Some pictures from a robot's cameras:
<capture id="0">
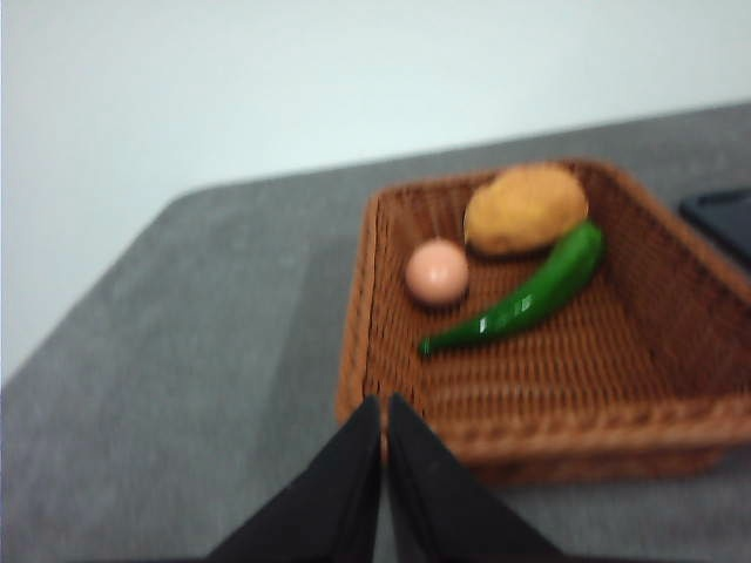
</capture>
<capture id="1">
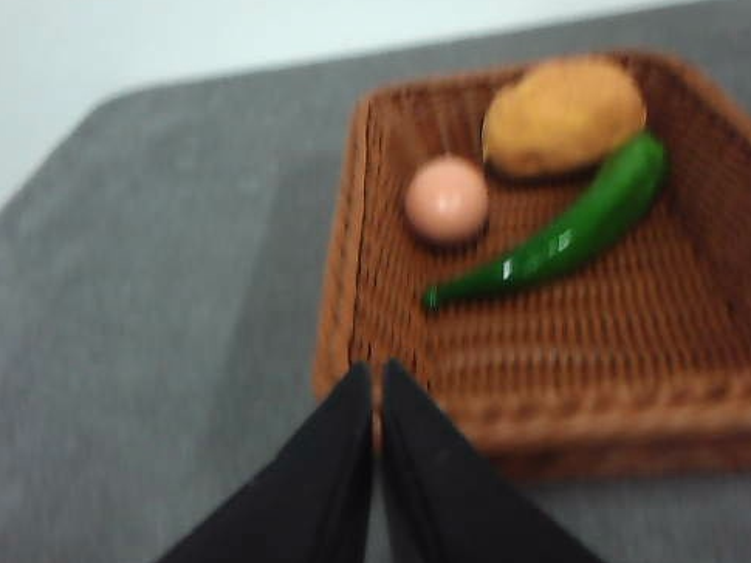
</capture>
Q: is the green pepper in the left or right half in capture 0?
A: right
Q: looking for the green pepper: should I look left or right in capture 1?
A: right
